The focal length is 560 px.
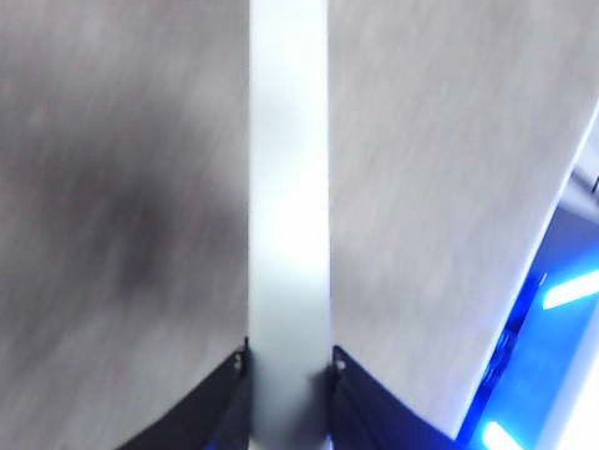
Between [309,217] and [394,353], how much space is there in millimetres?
153

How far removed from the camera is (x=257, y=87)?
0.383 ft

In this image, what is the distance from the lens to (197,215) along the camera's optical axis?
0.873 feet

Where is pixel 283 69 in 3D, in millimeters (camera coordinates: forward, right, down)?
(116, -3, -31)

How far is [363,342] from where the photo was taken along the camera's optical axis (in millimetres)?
252

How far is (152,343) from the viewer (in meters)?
0.256

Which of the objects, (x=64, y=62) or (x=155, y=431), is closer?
(x=155, y=431)

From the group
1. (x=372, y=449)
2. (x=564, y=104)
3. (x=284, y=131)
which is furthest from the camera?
(x=564, y=104)

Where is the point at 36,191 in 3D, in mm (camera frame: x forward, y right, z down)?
(273, -127, -16)

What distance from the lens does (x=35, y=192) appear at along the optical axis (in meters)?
0.273

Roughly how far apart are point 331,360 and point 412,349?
5.49 inches

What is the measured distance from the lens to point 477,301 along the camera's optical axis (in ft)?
0.829

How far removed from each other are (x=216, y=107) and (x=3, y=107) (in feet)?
0.350

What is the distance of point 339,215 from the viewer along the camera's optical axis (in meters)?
0.263

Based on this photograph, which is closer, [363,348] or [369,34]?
[363,348]

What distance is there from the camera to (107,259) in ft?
0.867

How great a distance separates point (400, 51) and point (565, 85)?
0.078 metres

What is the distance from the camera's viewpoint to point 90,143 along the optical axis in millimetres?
276

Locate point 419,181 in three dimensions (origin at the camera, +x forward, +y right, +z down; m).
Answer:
(0.264, 0.055, -0.020)

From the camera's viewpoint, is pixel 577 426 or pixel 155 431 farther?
pixel 577 426

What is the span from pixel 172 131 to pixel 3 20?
0.108m

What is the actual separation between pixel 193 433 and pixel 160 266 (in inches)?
7.10

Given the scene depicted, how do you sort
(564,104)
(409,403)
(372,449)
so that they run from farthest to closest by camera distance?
(564,104), (409,403), (372,449)
